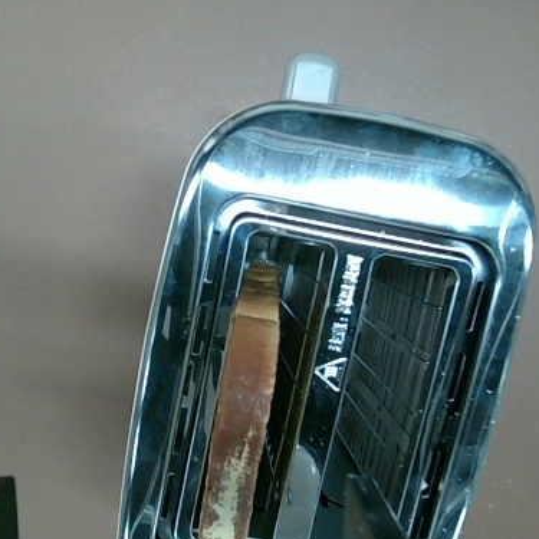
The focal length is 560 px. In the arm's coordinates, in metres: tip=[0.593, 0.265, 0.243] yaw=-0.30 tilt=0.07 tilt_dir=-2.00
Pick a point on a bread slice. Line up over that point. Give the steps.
Bread slice: pixel (242, 401)
Where the gripper would land: (194, 400)
Error right in the image ≈ 0.018 m
Error up in the image ≈ 0.015 m
Image right, in the arm's axes = (cos(yaw), sin(yaw)) = (cos(-0.30), sin(-0.30)) = (0.955, -0.296)
Image up, in the arm's axes = (-sin(yaw), cos(yaw)) = (0.296, 0.955)
Move = error right * image right + error up * image up = 0.018 * (0.955, -0.296) + 0.015 * (0.296, 0.955) = (0.022, 0.009) m
Target = tip + move = (0.593, 0.265) + (0.022, 0.009) = (0.615, 0.274) m
Length of the move = sqrt(0.022^2 + 0.009^2) = 0.024 m
Lined up before the move (within 0.02 m)? 0.024 >= 0.02, so no
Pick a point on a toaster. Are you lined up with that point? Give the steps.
Toaster: pixel (500, 214)
Where the gripper would land: (194, 400)
Error right in the image ≈ 0.127 m
Error up in the image ≈ 0.075 m
Image right, in the arm's axes = (cos(yaw), sin(yaw)) = (cos(-0.30), sin(-0.30)) = (0.955, -0.296)
Image up, in the arm's axes = (-sin(yaw), cos(yaw)) = (0.296, 0.955)
Move = error right * image right + error up * image up = 0.127 * (0.955, -0.296) + 0.075 * (0.296, 0.955) = (0.143, 0.034) m
Target = tip + move = (0.593, 0.265) + (0.143, 0.034) = (0.736, 0.299) m
Length of the move = sqrt(0.143^2 + 0.034^2) = 0.147 m
Lined up (within 0.02 m)? 0.147 >= 0.02, so no
